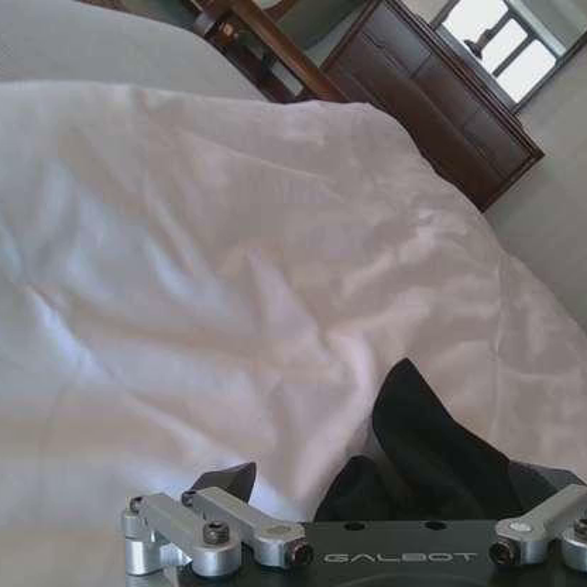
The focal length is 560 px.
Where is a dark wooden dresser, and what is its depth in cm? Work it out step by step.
Position in the image: (394, 64)
Edge pixels: (351, 28), (519, 177)
Size in the image = √((519 − 351)² + (177 − 28)²) = 225 px
Physical size ≈ 109.0 cm
Distance = focal length × physical size / size in the image = 560 × 109.0 / 225 = 271.3 cm
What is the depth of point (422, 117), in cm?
275.5
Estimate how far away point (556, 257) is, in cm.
331.1
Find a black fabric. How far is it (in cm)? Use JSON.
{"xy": [453, 476], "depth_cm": 34.2}
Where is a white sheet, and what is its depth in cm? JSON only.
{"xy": [161, 288], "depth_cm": 33.9}
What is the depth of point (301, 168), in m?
0.648
